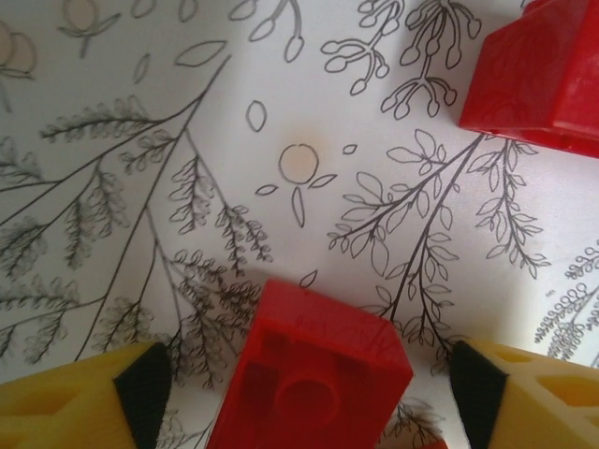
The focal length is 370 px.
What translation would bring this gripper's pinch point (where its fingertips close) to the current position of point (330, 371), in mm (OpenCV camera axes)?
(4, -6, -24)

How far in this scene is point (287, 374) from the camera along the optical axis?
71 mm

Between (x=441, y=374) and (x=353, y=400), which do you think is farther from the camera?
(x=441, y=374)

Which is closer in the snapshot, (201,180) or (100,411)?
(100,411)

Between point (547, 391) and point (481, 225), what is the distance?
3.6 cm

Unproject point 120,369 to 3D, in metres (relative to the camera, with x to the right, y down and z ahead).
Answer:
(-0.038, 0.030, 0.075)

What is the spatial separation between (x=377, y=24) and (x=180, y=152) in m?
0.050

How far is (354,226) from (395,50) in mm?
39

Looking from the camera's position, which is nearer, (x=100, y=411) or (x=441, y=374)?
(x=100, y=411)

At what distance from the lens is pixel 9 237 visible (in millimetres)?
88

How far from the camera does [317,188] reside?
0.083 m

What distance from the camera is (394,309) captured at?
0.091 m

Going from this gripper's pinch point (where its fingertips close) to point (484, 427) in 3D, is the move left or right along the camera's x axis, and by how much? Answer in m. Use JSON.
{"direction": "right", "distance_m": 0.036}

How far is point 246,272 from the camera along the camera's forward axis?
89 millimetres

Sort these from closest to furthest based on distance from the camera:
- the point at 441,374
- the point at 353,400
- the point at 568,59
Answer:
1. the point at 568,59
2. the point at 353,400
3. the point at 441,374

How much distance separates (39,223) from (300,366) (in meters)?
0.070

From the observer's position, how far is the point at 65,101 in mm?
79

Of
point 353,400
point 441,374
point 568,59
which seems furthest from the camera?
point 441,374

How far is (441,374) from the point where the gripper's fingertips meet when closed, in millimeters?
35

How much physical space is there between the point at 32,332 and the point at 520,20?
0.129 m

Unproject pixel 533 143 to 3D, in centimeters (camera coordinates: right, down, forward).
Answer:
(4.9, -1.7, 7.7)

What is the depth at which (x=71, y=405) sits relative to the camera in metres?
0.062

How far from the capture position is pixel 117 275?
0.090 metres

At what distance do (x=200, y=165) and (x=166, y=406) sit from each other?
0.060m

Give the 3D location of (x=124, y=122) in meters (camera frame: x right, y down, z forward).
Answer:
(-0.040, -0.023, 0.080)

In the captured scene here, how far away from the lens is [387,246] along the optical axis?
0.284 feet
